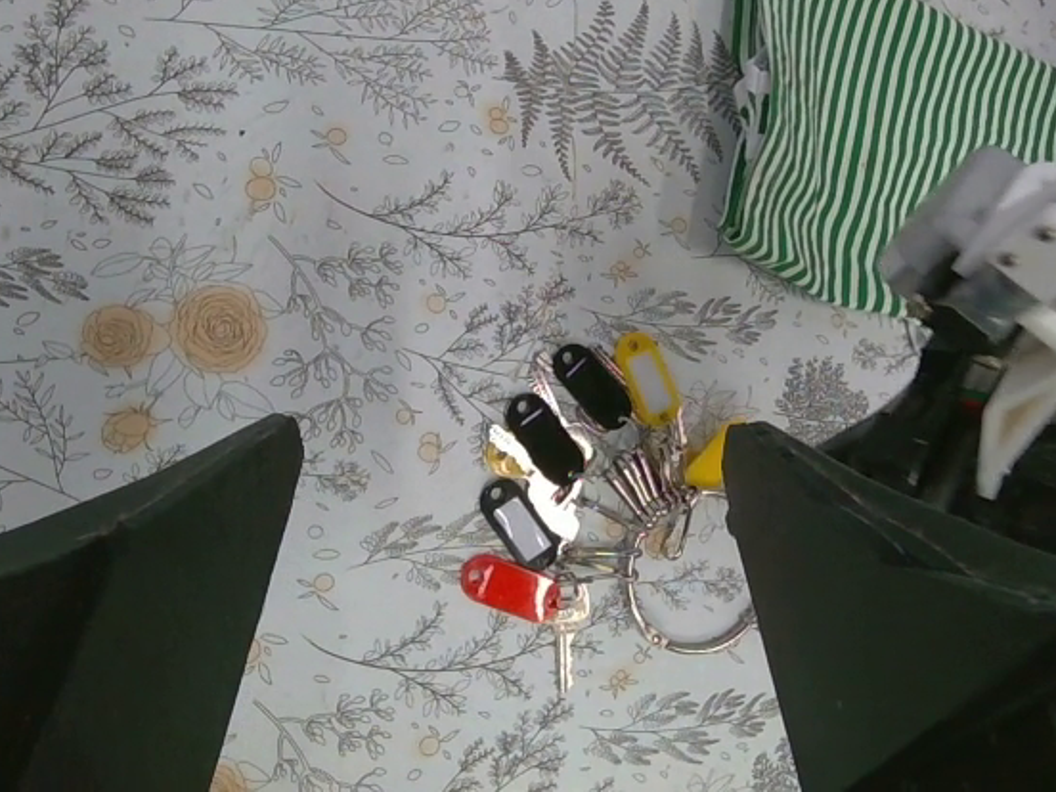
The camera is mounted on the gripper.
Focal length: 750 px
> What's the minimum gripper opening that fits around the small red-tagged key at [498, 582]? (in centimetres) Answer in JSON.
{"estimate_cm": 2.3}
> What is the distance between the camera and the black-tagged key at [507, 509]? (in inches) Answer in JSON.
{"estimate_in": 13.8}
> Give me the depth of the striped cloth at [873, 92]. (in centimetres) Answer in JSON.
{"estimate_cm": 41.8}
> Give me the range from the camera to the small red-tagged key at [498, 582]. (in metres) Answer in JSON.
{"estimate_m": 0.347}
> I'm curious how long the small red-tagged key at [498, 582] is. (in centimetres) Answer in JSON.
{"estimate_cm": 5.0}
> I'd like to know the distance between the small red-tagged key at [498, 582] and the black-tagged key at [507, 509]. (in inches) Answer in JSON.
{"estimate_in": 1.3}
